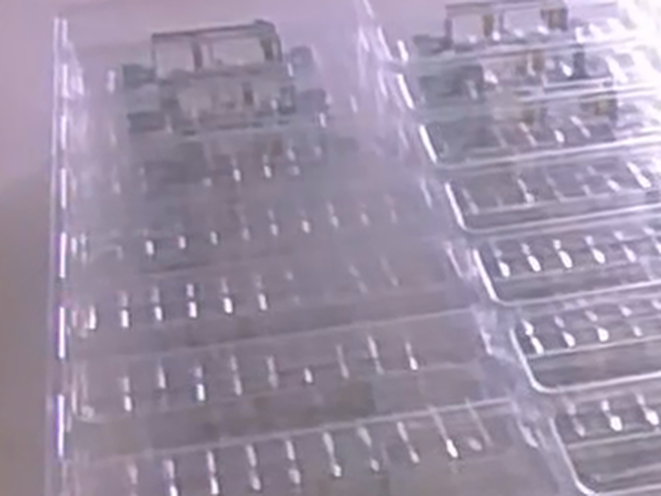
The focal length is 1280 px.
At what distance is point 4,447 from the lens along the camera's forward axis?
0.594 m

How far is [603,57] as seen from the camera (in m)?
0.735

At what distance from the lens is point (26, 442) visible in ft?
1.945

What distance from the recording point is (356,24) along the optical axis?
2.348 feet

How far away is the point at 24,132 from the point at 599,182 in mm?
375

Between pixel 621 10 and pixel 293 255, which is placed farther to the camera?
pixel 621 10

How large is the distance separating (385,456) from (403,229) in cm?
14.0

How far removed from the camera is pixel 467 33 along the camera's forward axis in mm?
743

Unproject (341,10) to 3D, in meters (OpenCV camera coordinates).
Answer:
(0.006, -0.133, 0.715)

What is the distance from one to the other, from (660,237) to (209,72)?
10.74 inches

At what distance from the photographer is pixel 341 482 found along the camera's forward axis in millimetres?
468

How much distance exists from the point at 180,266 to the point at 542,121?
21.1cm

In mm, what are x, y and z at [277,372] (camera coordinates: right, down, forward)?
(-21, 50, 520)

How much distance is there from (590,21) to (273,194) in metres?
0.268

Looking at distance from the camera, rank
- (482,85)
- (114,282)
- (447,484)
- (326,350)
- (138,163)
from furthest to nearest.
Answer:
(482,85), (138,163), (114,282), (326,350), (447,484)

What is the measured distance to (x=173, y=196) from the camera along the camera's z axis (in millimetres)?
620

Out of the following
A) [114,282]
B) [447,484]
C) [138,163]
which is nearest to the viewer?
[447,484]

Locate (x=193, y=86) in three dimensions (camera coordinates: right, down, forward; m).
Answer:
(-0.075, -0.088, 0.709)

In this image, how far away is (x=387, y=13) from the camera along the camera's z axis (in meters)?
0.763

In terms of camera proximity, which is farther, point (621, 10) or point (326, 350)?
point (621, 10)

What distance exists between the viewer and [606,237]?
580mm

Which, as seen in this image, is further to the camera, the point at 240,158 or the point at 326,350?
the point at 240,158

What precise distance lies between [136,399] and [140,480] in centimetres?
5.0
